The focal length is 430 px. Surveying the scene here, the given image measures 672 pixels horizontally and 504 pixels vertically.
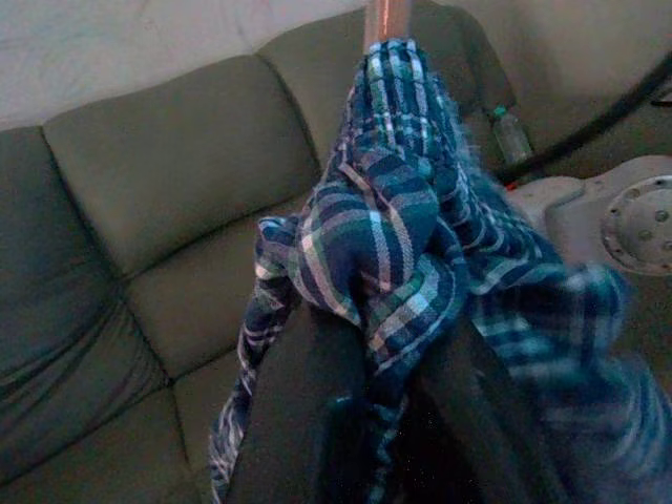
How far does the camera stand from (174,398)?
33.30 inches

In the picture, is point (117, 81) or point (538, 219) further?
point (117, 81)

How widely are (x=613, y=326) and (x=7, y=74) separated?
3.835 ft

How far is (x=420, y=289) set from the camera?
0.222ft

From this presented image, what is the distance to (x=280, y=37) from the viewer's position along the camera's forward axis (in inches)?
39.29

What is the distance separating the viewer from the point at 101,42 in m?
0.908

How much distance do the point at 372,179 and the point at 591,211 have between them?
0.220 meters

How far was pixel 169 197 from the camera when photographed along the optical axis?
2.925ft

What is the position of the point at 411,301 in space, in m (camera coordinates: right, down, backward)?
(0.011, 0.008, -0.066)

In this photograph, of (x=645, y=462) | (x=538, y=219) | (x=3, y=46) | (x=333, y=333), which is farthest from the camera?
(x=3, y=46)

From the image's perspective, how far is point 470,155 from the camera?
0.116 meters

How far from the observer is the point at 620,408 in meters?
0.092

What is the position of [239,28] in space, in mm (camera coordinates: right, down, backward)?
(-234, -523, -993)

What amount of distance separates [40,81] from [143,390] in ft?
2.282

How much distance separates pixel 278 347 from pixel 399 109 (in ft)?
0.191

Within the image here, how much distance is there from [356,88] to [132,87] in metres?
1.033

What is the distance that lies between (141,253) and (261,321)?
0.897 meters

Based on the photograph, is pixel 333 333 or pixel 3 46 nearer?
pixel 333 333

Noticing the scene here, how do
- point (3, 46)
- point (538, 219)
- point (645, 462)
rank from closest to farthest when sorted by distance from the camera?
1. point (645, 462)
2. point (538, 219)
3. point (3, 46)

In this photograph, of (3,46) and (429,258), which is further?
(3,46)

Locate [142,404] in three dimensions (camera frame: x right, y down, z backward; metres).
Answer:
(-0.400, 0.312, -0.853)

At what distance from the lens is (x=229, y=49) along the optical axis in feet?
3.278

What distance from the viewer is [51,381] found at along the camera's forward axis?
80.7 centimetres
